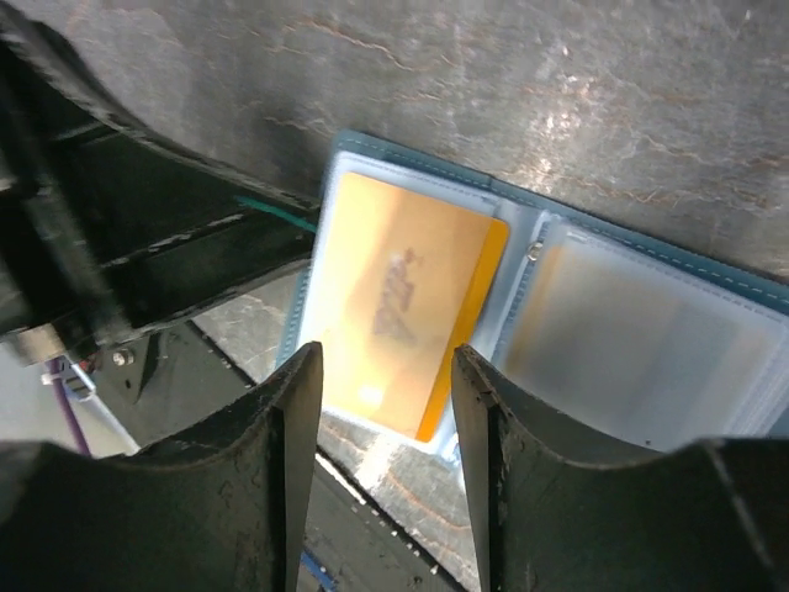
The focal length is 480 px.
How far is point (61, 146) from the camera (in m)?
0.14
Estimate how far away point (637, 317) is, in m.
0.13
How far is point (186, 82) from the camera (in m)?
0.22
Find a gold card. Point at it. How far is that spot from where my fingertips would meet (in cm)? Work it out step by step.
Where the fingertips would meet: at (385, 355), depth ≈ 14.9 cm
Gold card: at (409, 264), depth ≈ 15.4 cm
Ahead = object depth - fingertip depth = 15.4 - 14.9 = 0.5 cm
Right of the fingertips ≈ 0.8 cm
Down from the fingertips ≈ -2.8 cm
Distance = √(ahead² + right² + down²) = √(0.5² + 0.8² + (-2.8)²) = 3.0 cm
